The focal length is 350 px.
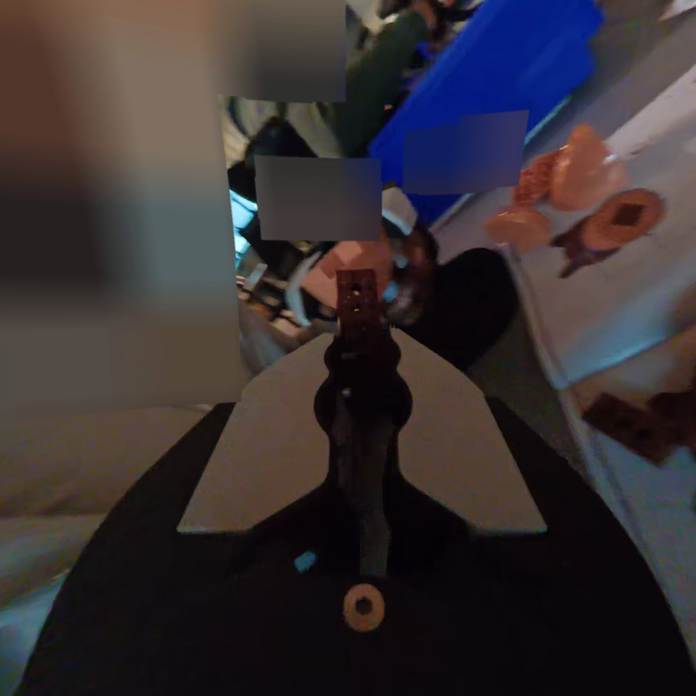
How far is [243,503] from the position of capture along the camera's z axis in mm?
67

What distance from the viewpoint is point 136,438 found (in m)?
0.227

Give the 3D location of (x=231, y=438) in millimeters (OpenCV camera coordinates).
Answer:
(-26, 21, 81)

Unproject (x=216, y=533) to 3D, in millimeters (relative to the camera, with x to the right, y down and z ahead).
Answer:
(-23, 33, 62)

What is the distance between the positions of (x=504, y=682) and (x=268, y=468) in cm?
5.1

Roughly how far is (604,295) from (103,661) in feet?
0.769

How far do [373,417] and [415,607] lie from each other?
0.280m

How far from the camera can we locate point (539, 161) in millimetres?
283

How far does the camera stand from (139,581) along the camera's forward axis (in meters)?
0.056

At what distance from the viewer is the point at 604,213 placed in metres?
0.227

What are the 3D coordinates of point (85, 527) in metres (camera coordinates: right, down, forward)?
(-0.133, 0.092, 0.183)

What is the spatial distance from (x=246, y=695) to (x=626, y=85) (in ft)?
1.406

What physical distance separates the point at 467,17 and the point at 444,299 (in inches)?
30.52

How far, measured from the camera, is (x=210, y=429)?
0.277 feet

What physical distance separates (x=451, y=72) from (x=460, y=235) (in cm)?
14.5

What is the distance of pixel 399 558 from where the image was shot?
0.675ft

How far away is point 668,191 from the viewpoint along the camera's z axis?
0.642ft

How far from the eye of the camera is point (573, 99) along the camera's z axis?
34.7cm
